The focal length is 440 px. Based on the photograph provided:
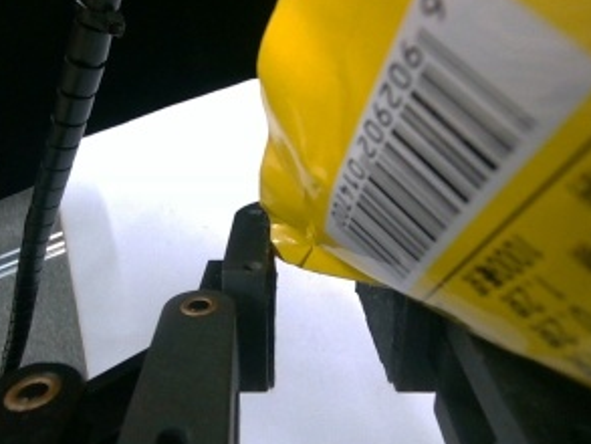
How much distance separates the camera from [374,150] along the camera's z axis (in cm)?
6.1

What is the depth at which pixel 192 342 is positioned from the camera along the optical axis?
65mm

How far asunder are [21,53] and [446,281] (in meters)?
1.07

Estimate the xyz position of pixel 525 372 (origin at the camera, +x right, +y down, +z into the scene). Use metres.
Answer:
(0.032, 0.021, 0.061)

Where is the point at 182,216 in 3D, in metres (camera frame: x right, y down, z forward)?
(-0.078, -0.003, 0.298)

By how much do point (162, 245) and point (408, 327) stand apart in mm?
228

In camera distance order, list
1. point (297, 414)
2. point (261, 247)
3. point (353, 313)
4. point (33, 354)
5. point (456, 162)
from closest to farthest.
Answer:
point (456, 162)
point (261, 247)
point (297, 414)
point (353, 313)
point (33, 354)

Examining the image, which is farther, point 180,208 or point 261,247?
point 180,208

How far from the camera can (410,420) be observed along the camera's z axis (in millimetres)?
201

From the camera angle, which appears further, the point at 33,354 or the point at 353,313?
the point at 33,354

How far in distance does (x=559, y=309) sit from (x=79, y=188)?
332mm

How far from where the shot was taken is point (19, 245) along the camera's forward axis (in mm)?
1124

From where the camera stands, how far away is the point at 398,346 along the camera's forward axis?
0.09 metres

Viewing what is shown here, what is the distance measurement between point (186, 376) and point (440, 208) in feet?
0.13

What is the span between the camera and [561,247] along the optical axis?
55 mm

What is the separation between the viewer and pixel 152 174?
32.8cm

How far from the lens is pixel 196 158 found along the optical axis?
33.6 cm

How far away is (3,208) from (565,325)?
1.45 meters

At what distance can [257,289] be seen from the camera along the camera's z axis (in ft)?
0.27

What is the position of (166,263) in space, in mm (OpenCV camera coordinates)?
(-81, 26, 274)

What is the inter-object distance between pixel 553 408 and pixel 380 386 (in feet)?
0.55

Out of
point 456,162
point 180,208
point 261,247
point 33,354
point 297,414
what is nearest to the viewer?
point 456,162

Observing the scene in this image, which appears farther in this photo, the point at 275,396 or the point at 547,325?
the point at 275,396
